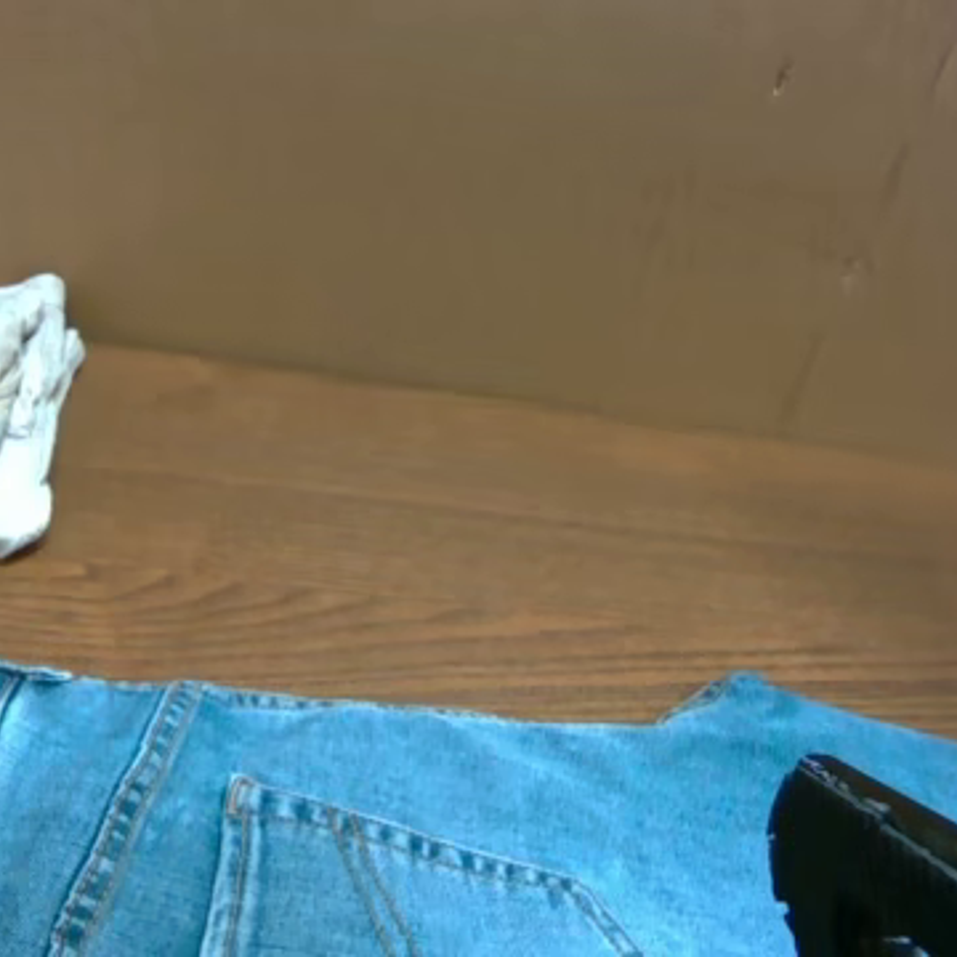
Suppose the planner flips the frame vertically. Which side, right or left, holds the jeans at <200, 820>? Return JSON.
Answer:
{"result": "left"}
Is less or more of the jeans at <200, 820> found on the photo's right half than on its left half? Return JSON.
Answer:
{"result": "less"}
